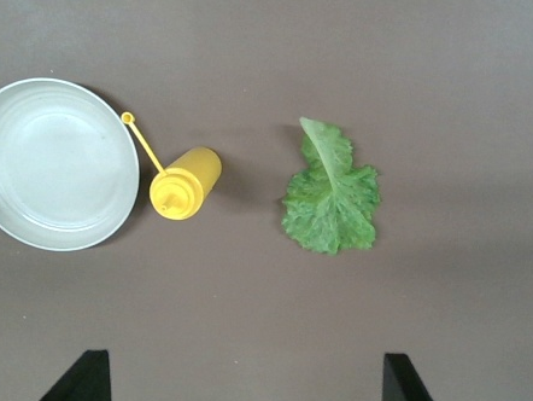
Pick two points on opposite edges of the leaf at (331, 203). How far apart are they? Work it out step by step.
Real size ≈ 13.6 cm
Edges: (321, 251), (346, 139)
Apparent size = √((346 − 321)² + (251 − 139)²) = 115 px
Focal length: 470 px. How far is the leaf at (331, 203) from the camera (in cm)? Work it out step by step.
Depth = focal length × real size ÷ apparent size = 470 × 13.6 ÷ 115 = 55.6 cm
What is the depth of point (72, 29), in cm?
51.4
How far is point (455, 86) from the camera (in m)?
0.524
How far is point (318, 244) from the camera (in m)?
0.559
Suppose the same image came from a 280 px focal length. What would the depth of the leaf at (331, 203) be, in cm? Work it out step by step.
Depth = focal length × real size ÷ apparent size = 280 × 13.6 ÷ 115 = 33.1 cm
